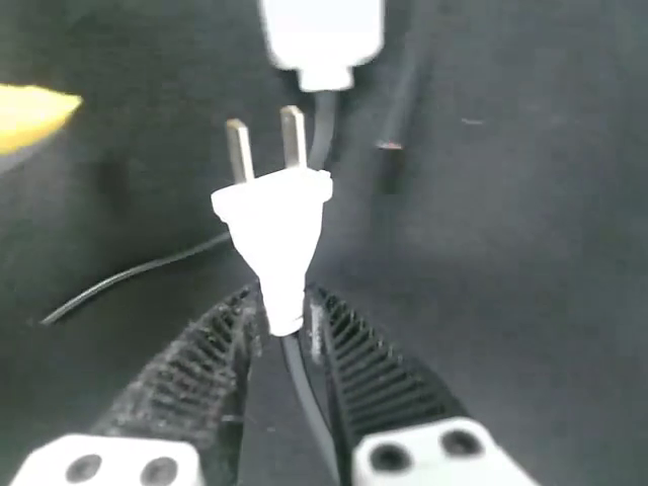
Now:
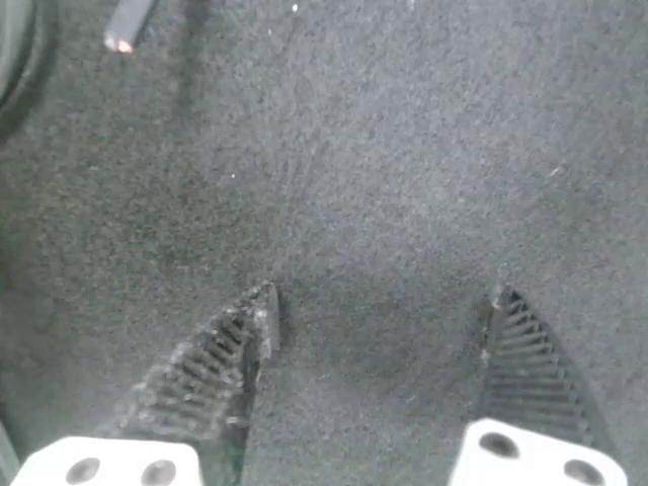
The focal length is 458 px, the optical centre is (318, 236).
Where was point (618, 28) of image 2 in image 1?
out of view
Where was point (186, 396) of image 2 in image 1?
moved
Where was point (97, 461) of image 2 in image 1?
on the gripper
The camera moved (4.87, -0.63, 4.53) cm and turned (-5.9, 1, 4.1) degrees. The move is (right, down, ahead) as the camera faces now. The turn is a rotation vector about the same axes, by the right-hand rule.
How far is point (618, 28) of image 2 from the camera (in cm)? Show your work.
Match in image 1: out of view, so can't triangulate
Estimated depth ≈ 10.9 cm
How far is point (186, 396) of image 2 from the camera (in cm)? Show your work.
Match in image 1: it moved, so can't triangulate
Estimated depth ≈ 9.6 cm
